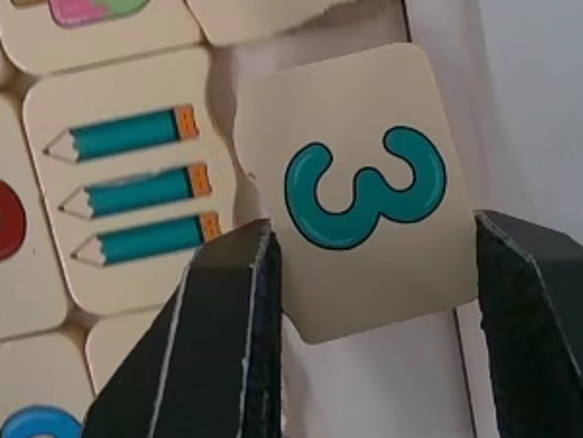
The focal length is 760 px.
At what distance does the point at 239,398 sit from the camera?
0.219 feet

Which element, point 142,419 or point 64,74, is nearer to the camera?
point 142,419

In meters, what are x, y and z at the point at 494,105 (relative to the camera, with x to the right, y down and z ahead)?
(0.030, -0.017, 0.111)

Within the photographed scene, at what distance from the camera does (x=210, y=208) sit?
11.1 cm

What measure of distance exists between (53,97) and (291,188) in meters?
0.037

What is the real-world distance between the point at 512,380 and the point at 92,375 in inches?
2.51

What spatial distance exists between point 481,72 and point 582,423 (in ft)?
0.194

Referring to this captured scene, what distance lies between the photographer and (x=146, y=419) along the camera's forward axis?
66mm

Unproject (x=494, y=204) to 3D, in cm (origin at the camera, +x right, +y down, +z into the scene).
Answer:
(3.1, -0.2, 11.4)

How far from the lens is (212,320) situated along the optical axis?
75mm

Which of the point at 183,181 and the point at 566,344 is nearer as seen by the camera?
the point at 566,344

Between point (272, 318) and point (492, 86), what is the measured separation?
0.166ft

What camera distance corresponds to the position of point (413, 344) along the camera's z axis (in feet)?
0.390

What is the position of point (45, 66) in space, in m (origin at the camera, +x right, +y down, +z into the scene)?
(-0.034, -0.021, 0.106)

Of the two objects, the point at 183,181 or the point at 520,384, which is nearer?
the point at 520,384

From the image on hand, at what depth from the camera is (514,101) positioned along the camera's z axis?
111mm

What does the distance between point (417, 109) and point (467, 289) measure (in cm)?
2.4

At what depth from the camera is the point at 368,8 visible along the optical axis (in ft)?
0.350

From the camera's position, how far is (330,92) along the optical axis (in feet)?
0.320

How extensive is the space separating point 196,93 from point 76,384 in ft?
0.157

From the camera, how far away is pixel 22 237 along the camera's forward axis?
112mm
